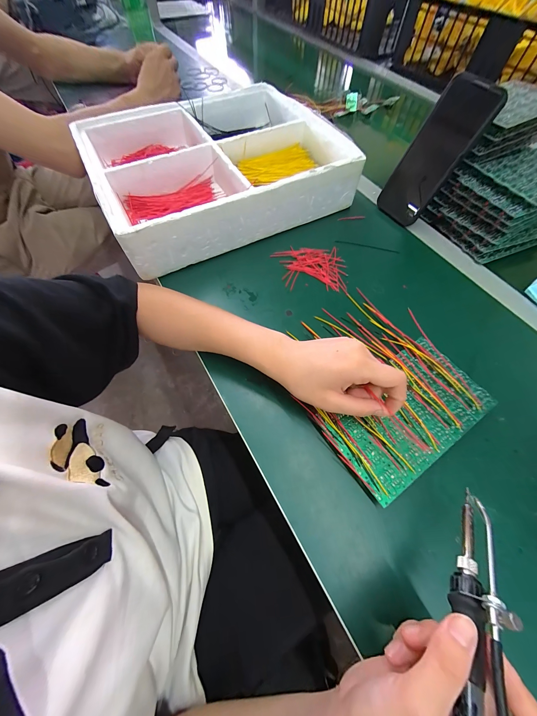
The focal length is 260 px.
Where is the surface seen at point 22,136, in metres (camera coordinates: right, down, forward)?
(-0.425, -0.383, 0.445)

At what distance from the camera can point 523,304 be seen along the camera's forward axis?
13.70 inches

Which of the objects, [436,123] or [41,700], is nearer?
[41,700]

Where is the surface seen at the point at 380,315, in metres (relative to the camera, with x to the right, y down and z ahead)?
(0.145, -0.054, 0.332)

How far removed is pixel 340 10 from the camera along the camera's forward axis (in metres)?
0.82

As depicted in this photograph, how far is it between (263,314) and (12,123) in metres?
0.55

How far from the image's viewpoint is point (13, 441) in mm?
181

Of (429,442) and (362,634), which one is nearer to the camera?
(362,634)

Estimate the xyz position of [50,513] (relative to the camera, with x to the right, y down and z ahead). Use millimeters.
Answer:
(-154, 109, 181)

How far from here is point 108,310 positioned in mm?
259

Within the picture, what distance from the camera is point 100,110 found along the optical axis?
0.46m

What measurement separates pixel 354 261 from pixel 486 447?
289 mm

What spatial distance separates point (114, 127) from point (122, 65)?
0.45m

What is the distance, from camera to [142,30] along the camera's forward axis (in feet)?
3.35

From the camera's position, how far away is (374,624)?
20.4 centimetres

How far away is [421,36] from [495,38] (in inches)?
7.36

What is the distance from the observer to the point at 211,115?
0.50 metres

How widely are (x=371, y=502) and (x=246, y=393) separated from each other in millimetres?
167

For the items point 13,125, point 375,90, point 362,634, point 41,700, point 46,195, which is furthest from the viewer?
point 375,90

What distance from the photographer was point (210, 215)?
0.34m

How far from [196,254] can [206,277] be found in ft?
0.12

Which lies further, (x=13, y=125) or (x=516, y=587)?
(x=13, y=125)

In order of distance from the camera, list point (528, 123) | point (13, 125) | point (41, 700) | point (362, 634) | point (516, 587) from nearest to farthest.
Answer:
point (41, 700), point (362, 634), point (516, 587), point (528, 123), point (13, 125)
